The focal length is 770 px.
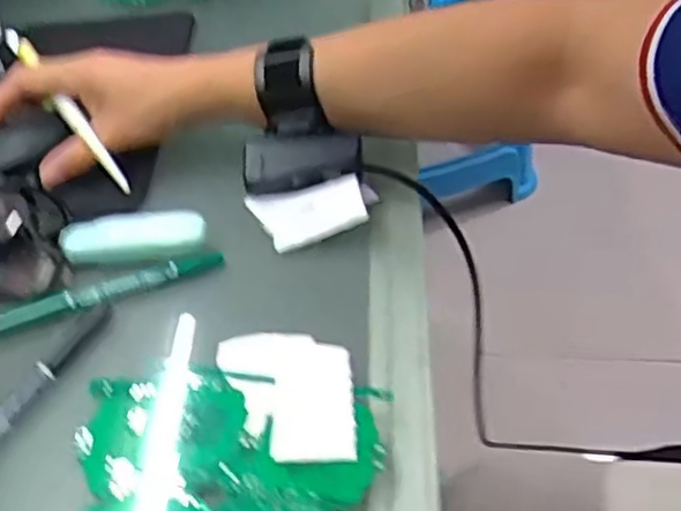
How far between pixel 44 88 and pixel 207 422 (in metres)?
0.26

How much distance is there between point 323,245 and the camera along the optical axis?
45.6 cm

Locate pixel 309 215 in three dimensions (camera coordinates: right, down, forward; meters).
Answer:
(-0.019, -0.024, 0.451)

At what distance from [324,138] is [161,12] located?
0.27 metres

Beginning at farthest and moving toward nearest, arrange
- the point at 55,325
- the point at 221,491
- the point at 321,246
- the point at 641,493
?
the point at 641,493 → the point at 321,246 → the point at 55,325 → the point at 221,491

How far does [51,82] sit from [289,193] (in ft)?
0.57

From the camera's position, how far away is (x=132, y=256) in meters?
0.44

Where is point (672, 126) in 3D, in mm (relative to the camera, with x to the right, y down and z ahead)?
(143, -57, 365)

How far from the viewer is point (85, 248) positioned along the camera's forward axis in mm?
441

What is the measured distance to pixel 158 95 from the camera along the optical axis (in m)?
0.48

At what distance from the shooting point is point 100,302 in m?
0.42

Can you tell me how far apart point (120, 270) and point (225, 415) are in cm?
12.5

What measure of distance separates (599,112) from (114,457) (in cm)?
29.2

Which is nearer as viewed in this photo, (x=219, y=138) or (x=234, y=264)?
(x=234, y=264)

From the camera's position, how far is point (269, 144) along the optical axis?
1.548 feet

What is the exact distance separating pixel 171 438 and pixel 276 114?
213mm

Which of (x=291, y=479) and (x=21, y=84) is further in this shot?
(x=21, y=84)

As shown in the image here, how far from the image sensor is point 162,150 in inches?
19.30

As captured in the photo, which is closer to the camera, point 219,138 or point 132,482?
point 132,482

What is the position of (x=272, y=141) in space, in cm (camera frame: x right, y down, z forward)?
(-4.2, -7.0, 47.2)

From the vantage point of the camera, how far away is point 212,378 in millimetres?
380

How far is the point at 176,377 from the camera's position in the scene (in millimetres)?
378

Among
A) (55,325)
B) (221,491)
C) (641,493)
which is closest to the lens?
(221,491)
